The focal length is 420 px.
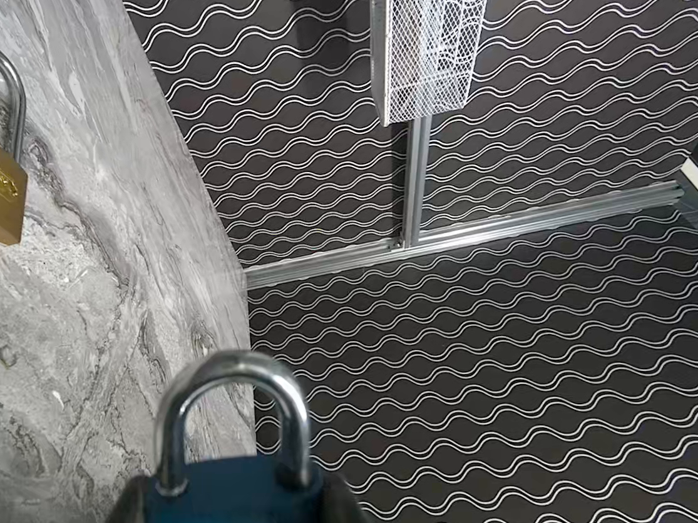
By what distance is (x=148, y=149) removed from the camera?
473 mm

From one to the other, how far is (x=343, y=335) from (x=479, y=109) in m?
0.481

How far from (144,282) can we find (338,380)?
0.568m

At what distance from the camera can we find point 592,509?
76.4 cm

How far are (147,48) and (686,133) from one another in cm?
99.2

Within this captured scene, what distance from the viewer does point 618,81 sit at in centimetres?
84.8

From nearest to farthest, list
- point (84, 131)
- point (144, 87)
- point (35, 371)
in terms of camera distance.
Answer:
point (35, 371), point (84, 131), point (144, 87)

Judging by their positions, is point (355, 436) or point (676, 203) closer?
point (355, 436)

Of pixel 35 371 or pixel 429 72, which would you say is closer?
pixel 35 371

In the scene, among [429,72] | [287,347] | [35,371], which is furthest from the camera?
[287,347]

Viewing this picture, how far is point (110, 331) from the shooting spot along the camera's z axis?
31.5 cm

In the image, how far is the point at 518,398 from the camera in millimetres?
862

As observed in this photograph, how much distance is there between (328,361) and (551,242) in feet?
1.759

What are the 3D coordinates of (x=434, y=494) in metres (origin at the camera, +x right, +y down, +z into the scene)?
(0.133, 0.373, 0.779)

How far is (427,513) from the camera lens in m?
0.763

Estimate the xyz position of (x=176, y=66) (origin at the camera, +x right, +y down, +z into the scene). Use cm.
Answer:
(-26.3, -27.9, 59.6)

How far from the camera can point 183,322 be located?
0.496 m

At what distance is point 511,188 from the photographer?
3.265ft

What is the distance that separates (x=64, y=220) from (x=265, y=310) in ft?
2.421

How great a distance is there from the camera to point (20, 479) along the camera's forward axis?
0.194 meters

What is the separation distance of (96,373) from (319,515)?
27.4 centimetres

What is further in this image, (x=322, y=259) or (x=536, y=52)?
(x=322, y=259)

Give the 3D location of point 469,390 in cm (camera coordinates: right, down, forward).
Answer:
(20.9, 22.7, 87.4)
